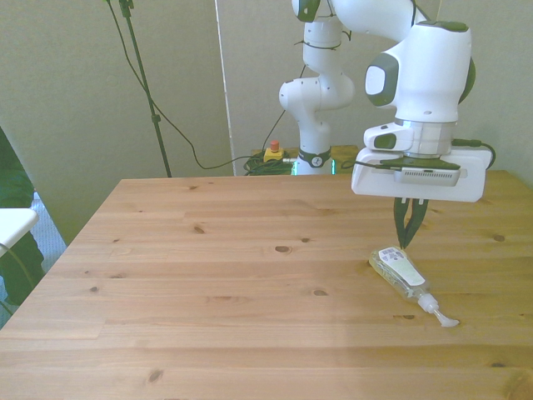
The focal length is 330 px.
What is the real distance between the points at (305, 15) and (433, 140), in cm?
50.8
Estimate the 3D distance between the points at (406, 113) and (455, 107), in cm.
6.3
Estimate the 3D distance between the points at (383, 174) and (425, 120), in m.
0.099
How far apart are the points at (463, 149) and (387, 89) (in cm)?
14.7
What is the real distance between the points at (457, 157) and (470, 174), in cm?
3.4
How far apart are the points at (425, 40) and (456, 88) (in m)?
0.078
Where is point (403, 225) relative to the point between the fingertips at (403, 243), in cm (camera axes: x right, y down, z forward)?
-1.0, -3.4, -2.3
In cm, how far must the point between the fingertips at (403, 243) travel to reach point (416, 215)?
6.2
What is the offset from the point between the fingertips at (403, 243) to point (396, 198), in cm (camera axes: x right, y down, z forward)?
-2.6, -7.9, -3.7
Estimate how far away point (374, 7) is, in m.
0.622
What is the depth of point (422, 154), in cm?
49.3
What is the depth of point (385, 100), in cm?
52.3
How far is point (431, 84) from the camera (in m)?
0.446
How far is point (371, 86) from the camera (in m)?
0.548
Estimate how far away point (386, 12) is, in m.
0.625
